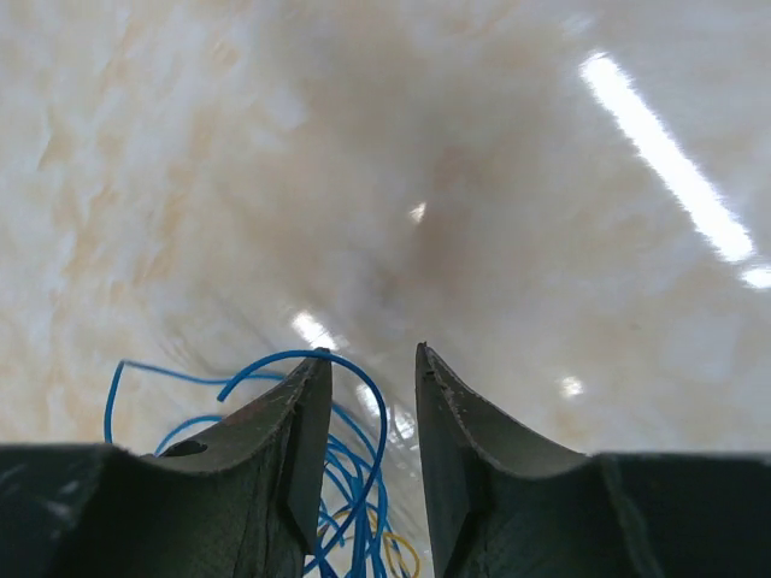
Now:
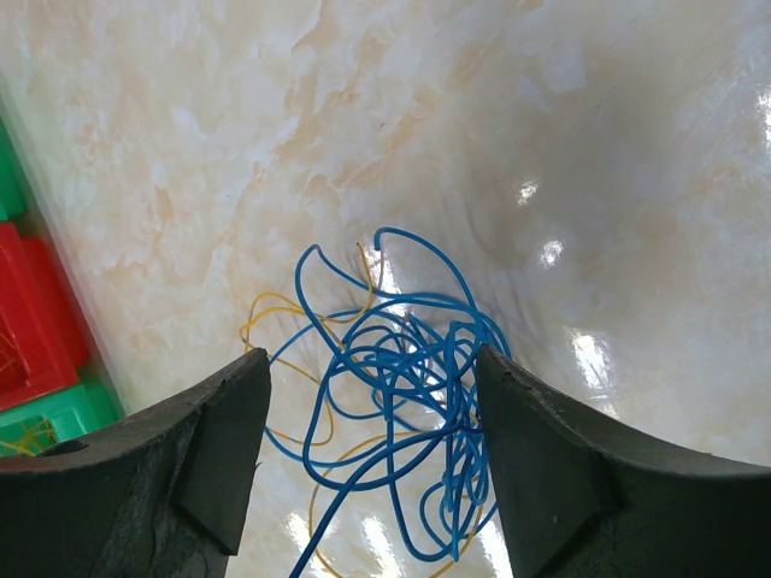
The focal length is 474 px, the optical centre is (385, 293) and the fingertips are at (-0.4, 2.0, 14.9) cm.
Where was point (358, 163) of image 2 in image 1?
[146, 255]
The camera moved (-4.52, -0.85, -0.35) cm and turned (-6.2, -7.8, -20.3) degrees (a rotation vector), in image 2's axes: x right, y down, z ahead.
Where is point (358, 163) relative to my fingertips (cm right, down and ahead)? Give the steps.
In image 1: (146, 255)
Lens distortion: small
Without the rotation = (146, 255) rotated by (6.2, 7.8, 20.3) degrees = (252, 140)
Disparity in x = 252 - 358 = -106 px
Pixels from centre = 252 - 385 = -133 px
Depth = (focal length * move right - pixels from centre * move ahead) / disparity = (474 * (-4.52) - (-133) * (-0.35)) / (-106) = (-2142.48 - 46.55) / (-106) = -2189.03 / (-106) = 20.7 cm
Right of the camera = (x - centre x) * depth / focal length = (358 - 385) * 20.7 / 474 = -1.2 cm
Down from the camera = (y - centre y) * depth / focal length = (163 - 293) * 20.7 / 474 = -5.7 cm
From the fingertips = (right, down, depth) - fingertips = (-1.2, -5.7, 20.7) - (-0.4, 2.0, 14.9) = (-0.8, -7.7, 5.8) cm
Would the fingertips close on that exact spot? no
